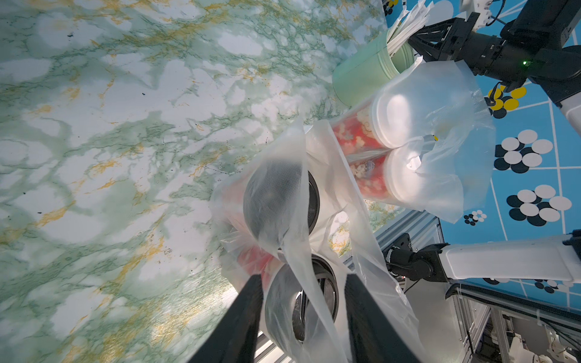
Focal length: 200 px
Q1. How far into the scene is pixel (448, 235), counting from the camera?
A1. 29.9 inches

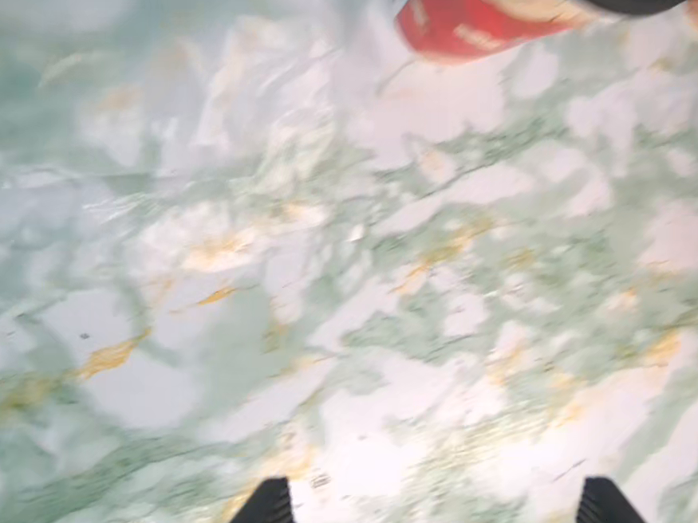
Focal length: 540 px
Q2. How far into the scene is pixel (30, 328), counting from the camera?
A2. 10.9 inches

